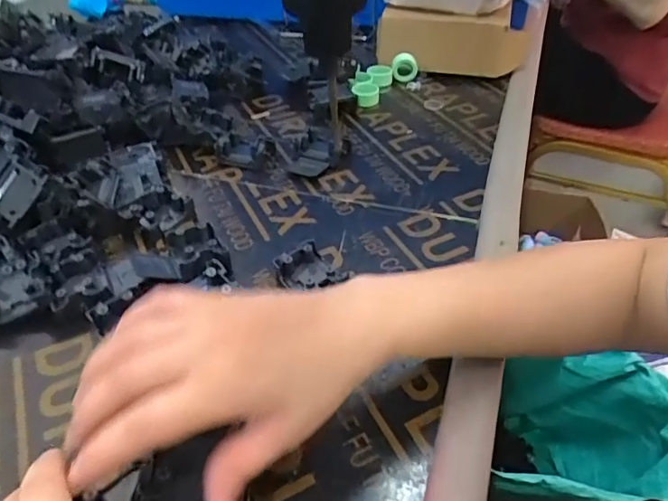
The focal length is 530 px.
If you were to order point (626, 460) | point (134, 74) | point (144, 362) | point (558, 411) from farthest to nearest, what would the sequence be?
1. point (558, 411)
2. point (626, 460)
3. point (134, 74)
4. point (144, 362)

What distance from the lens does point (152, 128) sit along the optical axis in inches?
22.42

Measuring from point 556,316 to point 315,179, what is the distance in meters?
0.280

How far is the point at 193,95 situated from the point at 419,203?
12.45 inches

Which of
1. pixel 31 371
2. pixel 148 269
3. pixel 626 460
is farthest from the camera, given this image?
pixel 626 460

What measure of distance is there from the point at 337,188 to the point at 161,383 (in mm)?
316

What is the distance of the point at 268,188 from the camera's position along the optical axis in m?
0.529

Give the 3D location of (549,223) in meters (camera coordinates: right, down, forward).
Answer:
(0.515, -0.064, 1.230)

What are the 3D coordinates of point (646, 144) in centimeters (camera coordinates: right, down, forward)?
(76.3, -26.0, 123.7)

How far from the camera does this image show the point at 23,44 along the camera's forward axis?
0.583 metres

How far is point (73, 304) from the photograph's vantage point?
1.303 ft

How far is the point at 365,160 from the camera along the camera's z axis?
55.6 cm

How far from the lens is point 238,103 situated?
66.9cm

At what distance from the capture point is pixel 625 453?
0.727 m

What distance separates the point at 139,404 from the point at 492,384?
0.668 feet

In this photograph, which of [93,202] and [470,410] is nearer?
[470,410]

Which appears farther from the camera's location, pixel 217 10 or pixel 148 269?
pixel 217 10

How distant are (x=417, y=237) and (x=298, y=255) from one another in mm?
107

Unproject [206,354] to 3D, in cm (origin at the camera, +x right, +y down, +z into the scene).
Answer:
(-5.7, 4.7, 24.2)

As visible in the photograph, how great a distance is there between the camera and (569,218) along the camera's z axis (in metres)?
1.229

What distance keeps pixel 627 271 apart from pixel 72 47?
59.2 centimetres

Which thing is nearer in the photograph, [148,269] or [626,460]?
[148,269]

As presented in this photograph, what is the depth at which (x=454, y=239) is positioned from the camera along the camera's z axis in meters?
0.453
